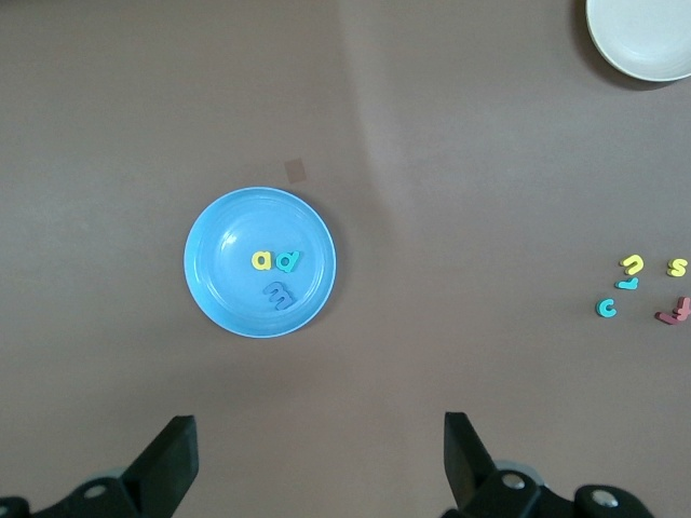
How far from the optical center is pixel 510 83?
0.548 m

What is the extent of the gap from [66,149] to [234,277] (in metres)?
0.283

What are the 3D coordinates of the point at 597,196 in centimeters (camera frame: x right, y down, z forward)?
(33.6, -9.0, 56.2)

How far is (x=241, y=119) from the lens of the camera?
552 millimetres

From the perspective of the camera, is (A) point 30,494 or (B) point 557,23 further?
(A) point 30,494

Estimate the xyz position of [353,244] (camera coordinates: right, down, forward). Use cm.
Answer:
(0.6, -2.6, 56.8)

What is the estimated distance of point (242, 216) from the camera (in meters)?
0.556

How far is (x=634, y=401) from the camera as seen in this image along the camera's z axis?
58.7cm

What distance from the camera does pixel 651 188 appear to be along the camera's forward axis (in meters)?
0.560

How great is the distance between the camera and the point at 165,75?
547 mm

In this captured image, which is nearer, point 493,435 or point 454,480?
point 454,480

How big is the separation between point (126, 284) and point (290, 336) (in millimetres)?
237

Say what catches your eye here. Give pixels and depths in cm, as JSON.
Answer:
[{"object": "blue plate", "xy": [217, 291], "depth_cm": 56.4}]

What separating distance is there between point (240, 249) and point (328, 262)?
0.397ft

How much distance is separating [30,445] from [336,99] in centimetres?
64.7

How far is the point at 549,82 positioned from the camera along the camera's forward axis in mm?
548

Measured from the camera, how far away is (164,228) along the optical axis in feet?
1.855

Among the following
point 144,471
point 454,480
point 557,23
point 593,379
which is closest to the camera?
point 144,471
